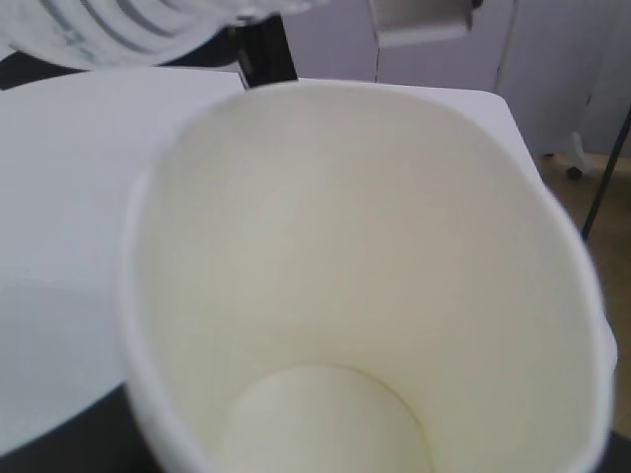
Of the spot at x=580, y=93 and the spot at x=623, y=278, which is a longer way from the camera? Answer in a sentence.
The spot at x=580, y=93 lies farther out.
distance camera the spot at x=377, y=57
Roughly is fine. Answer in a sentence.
I'd say 1.7m.
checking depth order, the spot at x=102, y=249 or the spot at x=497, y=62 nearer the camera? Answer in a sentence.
Pretty sure it's the spot at x=102, y=249.
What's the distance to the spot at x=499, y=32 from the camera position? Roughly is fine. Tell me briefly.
1.7m.
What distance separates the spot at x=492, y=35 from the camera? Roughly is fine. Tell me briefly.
1.7m, roughly.
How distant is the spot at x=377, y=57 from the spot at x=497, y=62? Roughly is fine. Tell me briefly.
Around 0.4m.
